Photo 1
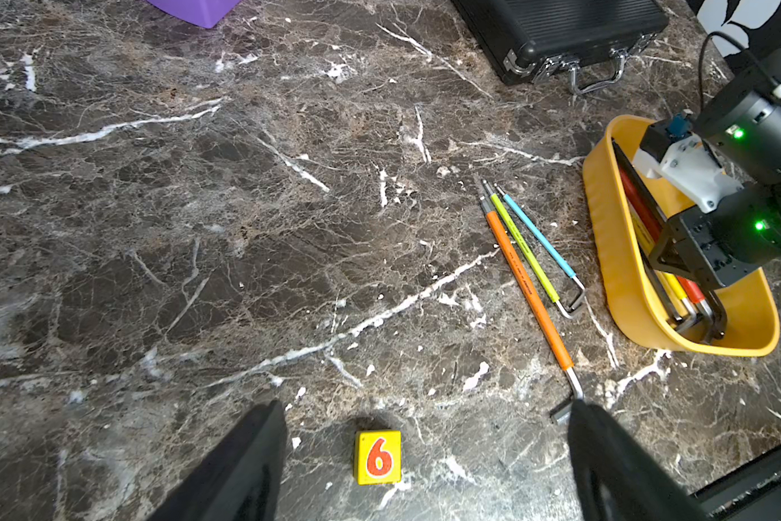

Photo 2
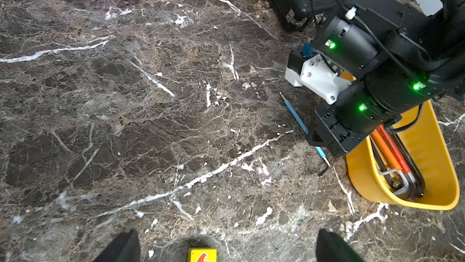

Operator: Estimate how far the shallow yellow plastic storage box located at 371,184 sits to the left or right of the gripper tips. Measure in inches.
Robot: Right by 7.9 inches
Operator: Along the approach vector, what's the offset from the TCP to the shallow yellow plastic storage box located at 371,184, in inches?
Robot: Around 7.7 inches
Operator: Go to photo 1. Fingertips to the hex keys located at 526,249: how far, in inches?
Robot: Around 12.2 inches
